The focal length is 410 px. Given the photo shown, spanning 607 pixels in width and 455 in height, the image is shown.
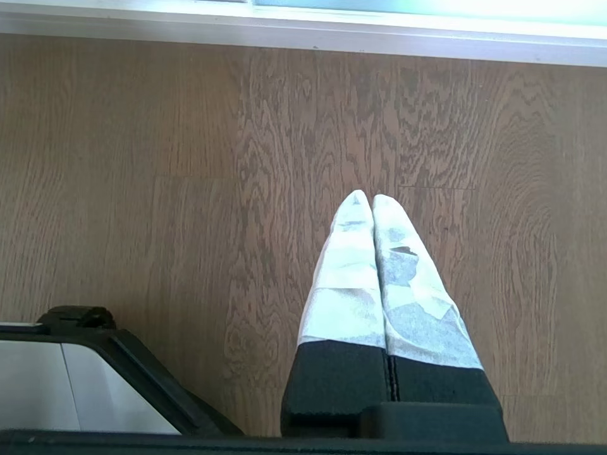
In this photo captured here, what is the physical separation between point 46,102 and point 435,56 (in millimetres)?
642

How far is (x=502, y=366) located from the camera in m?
0.618

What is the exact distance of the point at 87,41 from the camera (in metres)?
0.692

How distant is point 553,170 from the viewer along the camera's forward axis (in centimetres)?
63.7

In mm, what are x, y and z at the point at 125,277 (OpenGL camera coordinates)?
(-278, -78, -656)

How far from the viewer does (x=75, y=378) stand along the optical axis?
446 mm

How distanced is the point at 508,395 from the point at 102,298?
65.3 cm

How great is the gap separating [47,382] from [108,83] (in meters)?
0.468

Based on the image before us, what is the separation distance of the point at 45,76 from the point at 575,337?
3.141 feet

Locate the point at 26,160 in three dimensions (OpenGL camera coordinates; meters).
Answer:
(-0.441, 0.107, -0.678)

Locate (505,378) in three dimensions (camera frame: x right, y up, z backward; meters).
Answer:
(0.318, -0.238, -0.616)

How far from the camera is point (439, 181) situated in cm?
64.4

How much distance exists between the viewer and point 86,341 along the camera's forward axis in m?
0.440

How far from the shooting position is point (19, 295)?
66.0cm

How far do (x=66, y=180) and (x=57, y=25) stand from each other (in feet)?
0.806

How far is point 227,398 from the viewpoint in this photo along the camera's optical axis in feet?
2.080

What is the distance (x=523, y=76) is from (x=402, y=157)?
0.816ft

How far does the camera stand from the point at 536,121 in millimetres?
645

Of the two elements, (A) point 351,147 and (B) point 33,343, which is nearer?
(B) point 33,343

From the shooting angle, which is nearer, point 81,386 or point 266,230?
point 81,386
